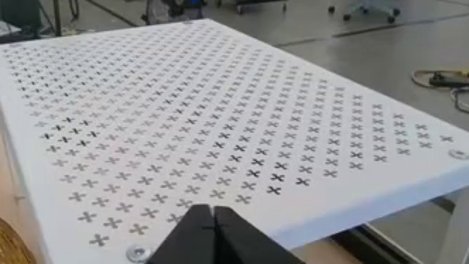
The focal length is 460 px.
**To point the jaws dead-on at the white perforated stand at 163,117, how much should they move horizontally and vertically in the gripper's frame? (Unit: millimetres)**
Left by 15 mm / down by 21 mm.

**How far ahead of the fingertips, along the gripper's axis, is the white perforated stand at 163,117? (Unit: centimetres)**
About 16 cm.

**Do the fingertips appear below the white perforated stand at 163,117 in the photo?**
Yes.

